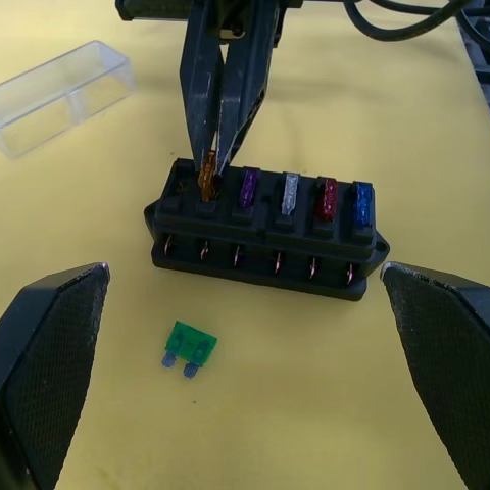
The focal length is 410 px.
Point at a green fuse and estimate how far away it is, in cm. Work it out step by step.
Position in the image: (190, 344)
Endpoints: (168, 342), (207, 359)
Size in the image = sqrt((207 - 168)^2 + (359 - 342)^2) = 43 px
True size ≈ 1.7 cm
Distance from the camera = focal length * true size / size in the image = 410 * 1.7 / 43 = 16.2 cm
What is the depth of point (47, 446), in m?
0.068
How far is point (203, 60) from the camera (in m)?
0.156
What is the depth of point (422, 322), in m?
0.086
